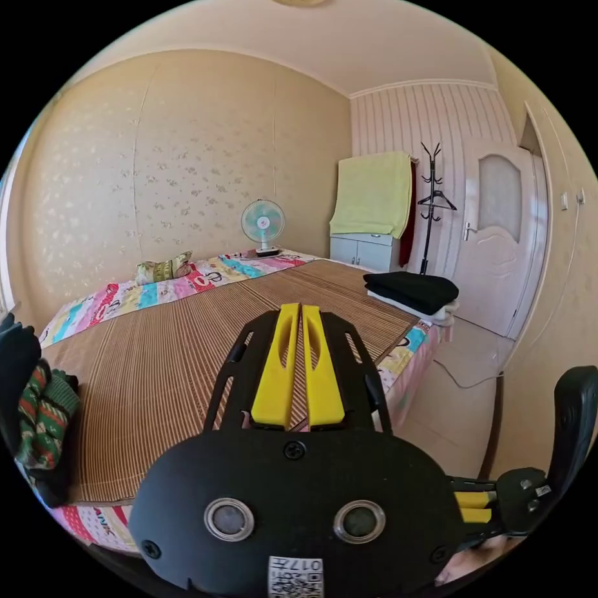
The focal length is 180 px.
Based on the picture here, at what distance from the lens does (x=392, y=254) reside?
7.230ft

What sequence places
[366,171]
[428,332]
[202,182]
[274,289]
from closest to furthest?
1. [428,332]
2. [274,289]
3. [202,182]
4. [366,171]

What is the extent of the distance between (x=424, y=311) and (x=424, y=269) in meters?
2.022

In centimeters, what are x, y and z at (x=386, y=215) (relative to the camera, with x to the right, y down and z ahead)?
(116.8, -113.9, 215.6)

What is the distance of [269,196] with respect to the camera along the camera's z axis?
214.1 centimetres

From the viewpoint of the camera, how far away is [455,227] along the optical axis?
1843 millimetres

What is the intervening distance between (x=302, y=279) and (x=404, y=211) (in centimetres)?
185.3

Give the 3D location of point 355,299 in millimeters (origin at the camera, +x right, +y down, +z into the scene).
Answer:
(280, 0, 881)

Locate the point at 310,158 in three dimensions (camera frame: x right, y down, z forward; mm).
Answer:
(169, -2142, 2302)

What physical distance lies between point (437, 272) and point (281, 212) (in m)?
2.308

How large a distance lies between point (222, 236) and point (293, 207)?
1094mm

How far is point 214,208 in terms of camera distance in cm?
178.3

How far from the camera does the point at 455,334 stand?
1.792m

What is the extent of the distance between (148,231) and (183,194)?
0.519m

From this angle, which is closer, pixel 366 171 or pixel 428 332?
pixel 428 332

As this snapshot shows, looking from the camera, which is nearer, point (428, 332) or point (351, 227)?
point (428, 332)

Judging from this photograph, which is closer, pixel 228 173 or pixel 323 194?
pixel 228 173

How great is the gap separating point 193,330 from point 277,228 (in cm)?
149.6

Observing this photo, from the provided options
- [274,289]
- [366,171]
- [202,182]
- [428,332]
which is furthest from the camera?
[366,171]

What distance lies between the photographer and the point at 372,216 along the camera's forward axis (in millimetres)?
2309

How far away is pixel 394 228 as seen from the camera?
81.26 inches

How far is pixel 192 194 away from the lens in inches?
61.89

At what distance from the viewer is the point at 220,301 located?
37.05 inches
